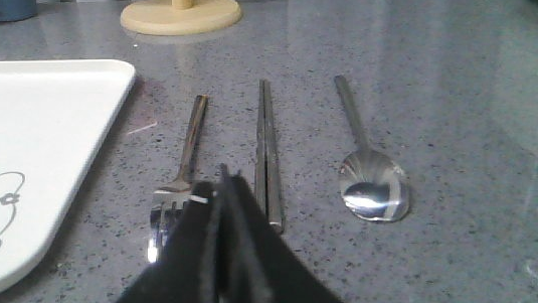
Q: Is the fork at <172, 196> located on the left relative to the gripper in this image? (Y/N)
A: Y
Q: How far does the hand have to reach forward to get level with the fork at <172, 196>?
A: Roughly 132 mm ahead of the tips.
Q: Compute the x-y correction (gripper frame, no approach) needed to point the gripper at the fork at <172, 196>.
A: Move the gripper 26 mm left and 82 mm down.
